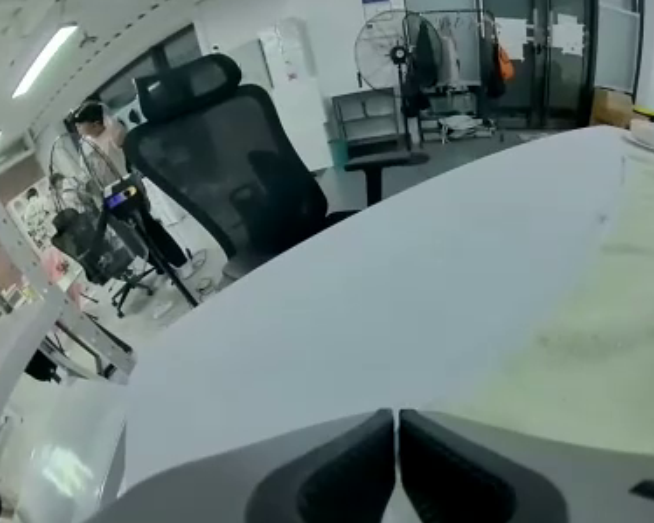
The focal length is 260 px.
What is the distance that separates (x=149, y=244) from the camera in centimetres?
126.5

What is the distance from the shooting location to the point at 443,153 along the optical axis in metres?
2.48

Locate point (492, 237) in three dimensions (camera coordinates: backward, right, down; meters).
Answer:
(-0.221, 0.157, -0.027)

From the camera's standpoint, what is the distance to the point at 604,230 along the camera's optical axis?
17.5 centimetres

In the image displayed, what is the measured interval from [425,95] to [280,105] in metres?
1.55

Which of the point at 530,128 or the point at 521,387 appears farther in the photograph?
the point at 530,128

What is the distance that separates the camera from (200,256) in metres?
2.66

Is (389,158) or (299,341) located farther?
(389,158)

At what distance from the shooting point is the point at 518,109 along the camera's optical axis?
100.62 inches

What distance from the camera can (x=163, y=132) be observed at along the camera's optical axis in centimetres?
66.0

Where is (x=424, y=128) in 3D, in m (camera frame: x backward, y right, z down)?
(-2.826, 1.082, -1.610)

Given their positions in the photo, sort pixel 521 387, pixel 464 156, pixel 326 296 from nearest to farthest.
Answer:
pixel 521 387 < pixel 326 296 < pixel 464 156

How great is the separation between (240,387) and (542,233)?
0.984 ft

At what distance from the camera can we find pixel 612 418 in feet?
0.24

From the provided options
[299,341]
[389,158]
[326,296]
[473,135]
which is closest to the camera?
[299,341]

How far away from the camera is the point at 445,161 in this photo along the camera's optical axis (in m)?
2.30

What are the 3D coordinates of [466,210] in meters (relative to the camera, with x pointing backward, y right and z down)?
(-0.267, 0.154, -0.060)

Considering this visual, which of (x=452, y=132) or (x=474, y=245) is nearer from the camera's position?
(x=474, y=245)

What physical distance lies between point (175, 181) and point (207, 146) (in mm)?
145

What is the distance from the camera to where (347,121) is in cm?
287.9

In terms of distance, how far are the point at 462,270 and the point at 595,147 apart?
48.4 centimetres

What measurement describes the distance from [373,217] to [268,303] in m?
0.15

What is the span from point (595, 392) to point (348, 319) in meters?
0.17
